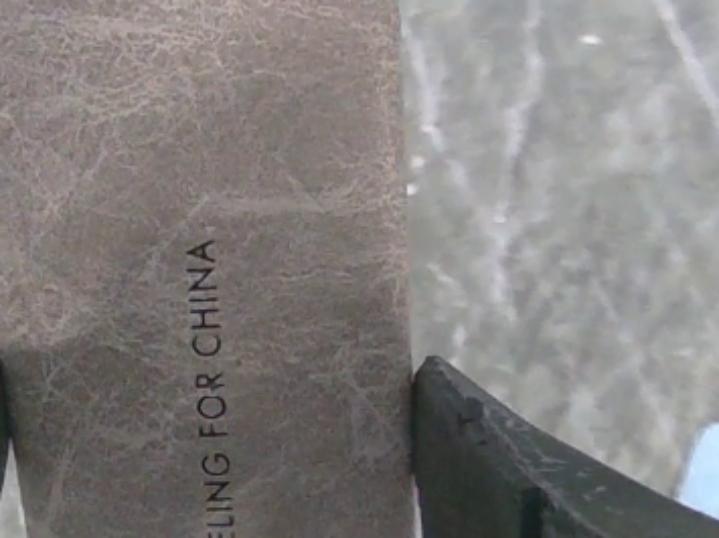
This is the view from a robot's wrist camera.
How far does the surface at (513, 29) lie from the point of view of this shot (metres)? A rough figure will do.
About 0.34 metres.

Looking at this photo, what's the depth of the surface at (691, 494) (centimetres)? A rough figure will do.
About 34 centimetres.

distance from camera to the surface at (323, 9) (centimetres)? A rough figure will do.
About 12 centimetres.

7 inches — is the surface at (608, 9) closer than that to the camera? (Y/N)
N.

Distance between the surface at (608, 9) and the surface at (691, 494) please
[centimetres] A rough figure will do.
About 19 centimetres.

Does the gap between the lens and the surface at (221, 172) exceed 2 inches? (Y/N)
Y.

